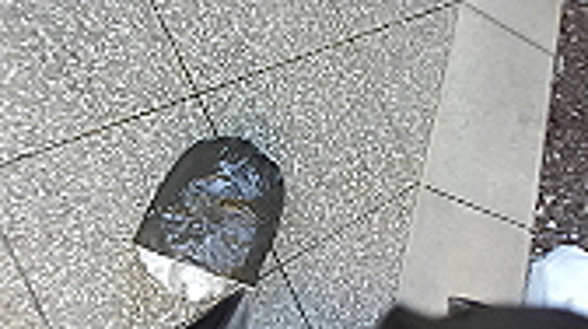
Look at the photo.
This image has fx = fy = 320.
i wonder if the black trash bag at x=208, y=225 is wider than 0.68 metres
No
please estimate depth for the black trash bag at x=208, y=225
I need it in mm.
731 millimetres
